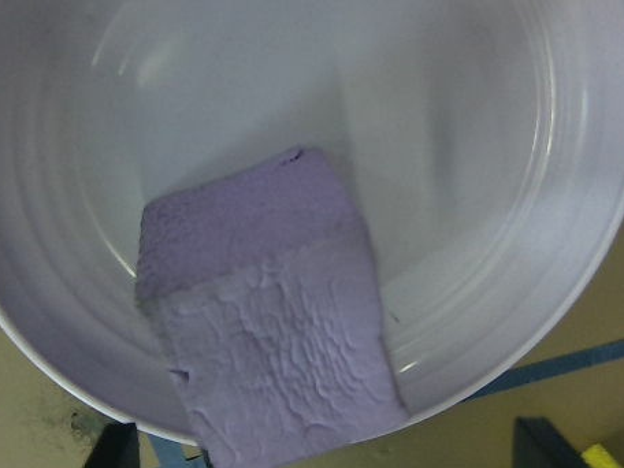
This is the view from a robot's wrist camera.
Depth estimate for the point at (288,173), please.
184 millimeters
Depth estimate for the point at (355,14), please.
181 millimeters
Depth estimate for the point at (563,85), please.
197 millimeters
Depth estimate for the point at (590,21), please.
183 millimeters
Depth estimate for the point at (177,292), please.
147 millimeters
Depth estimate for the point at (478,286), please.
225 millimeters
